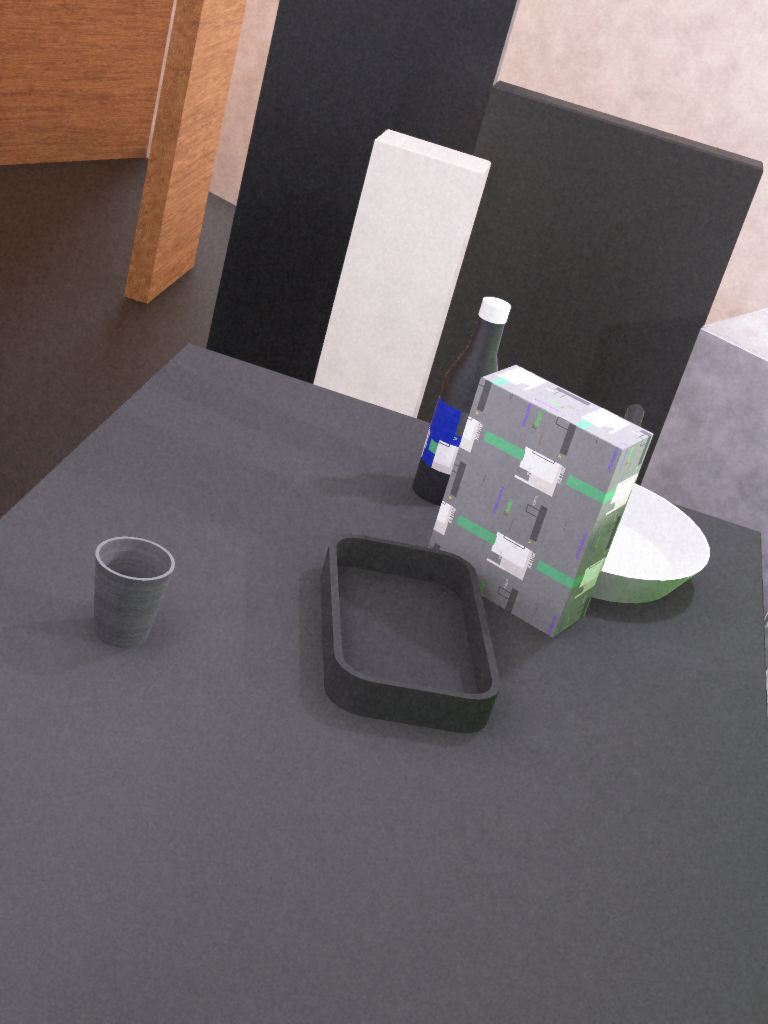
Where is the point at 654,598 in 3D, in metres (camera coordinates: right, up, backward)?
(0.283, -0.091, -1.512)

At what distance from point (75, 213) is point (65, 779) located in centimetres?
367.7

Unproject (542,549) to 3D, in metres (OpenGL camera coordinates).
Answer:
(0.152, -0.036, -1.381)

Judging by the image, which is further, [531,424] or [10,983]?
[531,424]

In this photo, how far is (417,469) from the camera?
62.91 inches

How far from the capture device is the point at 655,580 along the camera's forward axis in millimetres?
1464

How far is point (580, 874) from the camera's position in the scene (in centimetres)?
110.8

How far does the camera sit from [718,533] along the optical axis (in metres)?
1.71

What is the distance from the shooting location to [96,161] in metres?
4.99

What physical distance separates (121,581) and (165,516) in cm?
25.3

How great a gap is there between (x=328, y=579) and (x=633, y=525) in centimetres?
46.1

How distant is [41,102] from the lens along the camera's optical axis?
4.70 meters

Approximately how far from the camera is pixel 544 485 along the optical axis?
1.36 m

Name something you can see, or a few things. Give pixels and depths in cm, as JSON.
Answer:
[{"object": "cup", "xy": [127, 596], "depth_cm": 117.8}, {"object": "tray", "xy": [406, 635], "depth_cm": 133.4}]

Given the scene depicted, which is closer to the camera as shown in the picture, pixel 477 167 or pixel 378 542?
pixel 378 542

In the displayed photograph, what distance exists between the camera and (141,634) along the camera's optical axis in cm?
121.2

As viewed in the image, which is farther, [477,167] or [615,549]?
[477,167]

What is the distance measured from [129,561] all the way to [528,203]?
1788 mm
